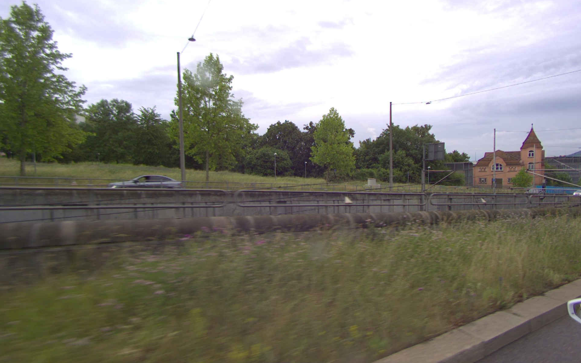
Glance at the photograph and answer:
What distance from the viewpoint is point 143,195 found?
44.4 feet

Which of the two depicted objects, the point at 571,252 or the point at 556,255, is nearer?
the point at 556,255

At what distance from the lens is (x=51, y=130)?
2350 cm

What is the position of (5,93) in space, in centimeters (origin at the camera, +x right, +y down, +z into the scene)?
(-2035, -606, 2157)

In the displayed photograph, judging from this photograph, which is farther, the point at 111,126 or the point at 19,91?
the point at 111,126

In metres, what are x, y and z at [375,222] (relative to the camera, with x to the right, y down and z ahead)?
(1.69, 0.78, 5.97)

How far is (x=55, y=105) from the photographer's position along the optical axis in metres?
24.1

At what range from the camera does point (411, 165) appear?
211 feet

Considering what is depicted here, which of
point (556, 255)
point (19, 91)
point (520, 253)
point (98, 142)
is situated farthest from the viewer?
point (98, 142)

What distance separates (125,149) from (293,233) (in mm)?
54644

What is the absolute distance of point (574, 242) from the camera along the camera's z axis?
591 centimetres

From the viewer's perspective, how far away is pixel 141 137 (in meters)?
54.0

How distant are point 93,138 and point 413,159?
2534 inches

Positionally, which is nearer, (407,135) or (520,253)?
(520,253)

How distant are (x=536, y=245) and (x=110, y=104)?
6298cm

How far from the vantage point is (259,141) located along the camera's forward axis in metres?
66.0

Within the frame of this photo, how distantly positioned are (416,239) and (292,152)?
2234 inches

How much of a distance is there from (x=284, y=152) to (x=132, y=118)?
2823 centimetres

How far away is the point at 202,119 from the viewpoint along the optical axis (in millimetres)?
33733

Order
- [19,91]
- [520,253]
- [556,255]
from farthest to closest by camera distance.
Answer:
1. [19,91]
2. [556,255]
3. [520,253]

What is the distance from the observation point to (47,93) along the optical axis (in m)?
26.6

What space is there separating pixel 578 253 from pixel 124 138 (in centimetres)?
5951

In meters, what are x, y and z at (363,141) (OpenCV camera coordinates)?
(18.35, -9.65, 75.05)
